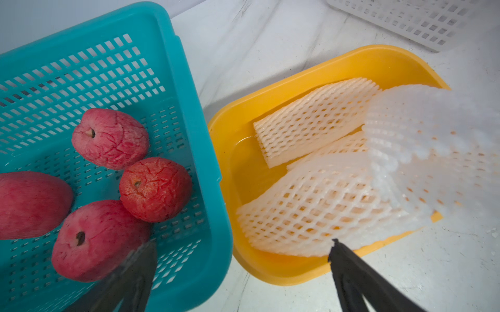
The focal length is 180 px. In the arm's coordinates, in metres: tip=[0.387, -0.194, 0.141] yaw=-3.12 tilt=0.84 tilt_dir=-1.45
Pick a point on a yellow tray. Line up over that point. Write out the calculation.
Yellow tray: at (379, 53)
Where the gripper would land: (255, 241)
Gap right in the picture ≈ 0.141 m
Gap up in the picture ≈ 0.176 m
Picture right, in the arm's axes = (cos(yaw), sin(yaw)) = (cos(-3.12), sin(-3.12)) = (-1.000, -0.022)
Picture up, in the arm's axes = (-sin(yaw), cos(yaw)) = (0.022, -1.000)
Move = gap right * picture right + gap up * picture up = 0.141 * (-1.000, -0.022) + 0.176 * (0.022, -1.000) = (-0.137, -0.179) m
Goal = tip + move = (0.387, -0.194) + (-0.137, -0.179) = (0.250, -0.373) m
Distance to move = sqrt((-0.137)^2 + (-0.179)^2) = 0.225 m
Lined up before moving (within 0.02 m)? 0.225 >= 0.02, so no
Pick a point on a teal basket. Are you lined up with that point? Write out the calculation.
Teal basket: at (189, 81)
Where the gripper would land: (255, 241)
Gap right in the picture ≈ -0.048 m
Gap up in the picture ≈ 0.122 m
Picture right, in the arm's axes = (cos(yaw), sin(yaw)) = (cos(-3.12), sin(-3.12)) = (-1.000, -0.022)
Picture up, in the arm's axes = (-sin(yaw), cos(yaw)) = (0.022, -1.000)
Move = gap right * picture right + gap up * picture up = -0.048 * (-1.000, -0.022) + 0.122 * (0.022, -1.000) = (0.051, -0.121) m
Goal = tip + move = (0.387, -0.194) + (0.051, -0.121) = (0.438, -0.315) m
Distance to move = sqrt(0.051^2 + (-0.121)^2) = 0.131 m
Lined up (within 0.02 m)? 0.131 >= 0.02, so no
